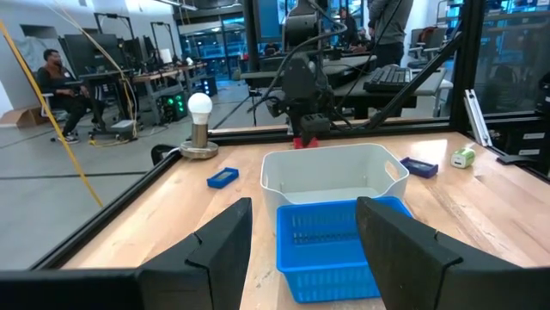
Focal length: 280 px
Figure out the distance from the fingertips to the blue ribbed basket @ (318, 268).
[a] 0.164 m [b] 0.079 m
[a]
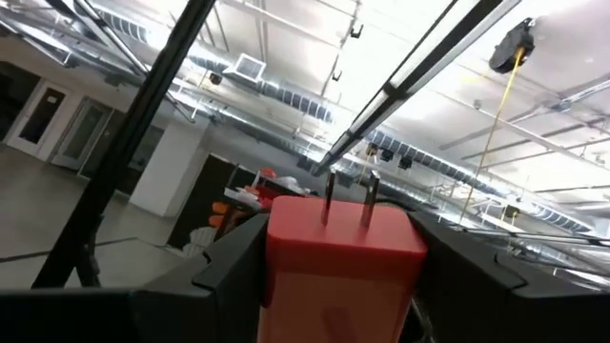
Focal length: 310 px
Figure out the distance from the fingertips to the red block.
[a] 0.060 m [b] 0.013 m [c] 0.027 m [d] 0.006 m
[c]
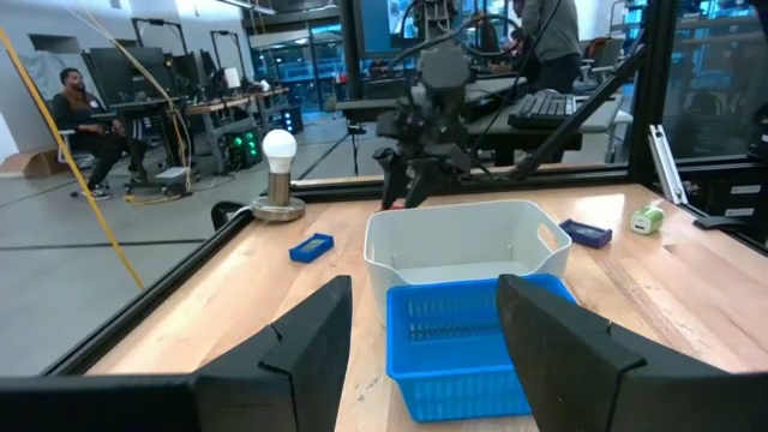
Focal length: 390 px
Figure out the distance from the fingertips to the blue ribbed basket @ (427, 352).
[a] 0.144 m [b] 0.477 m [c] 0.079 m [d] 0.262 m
[d]
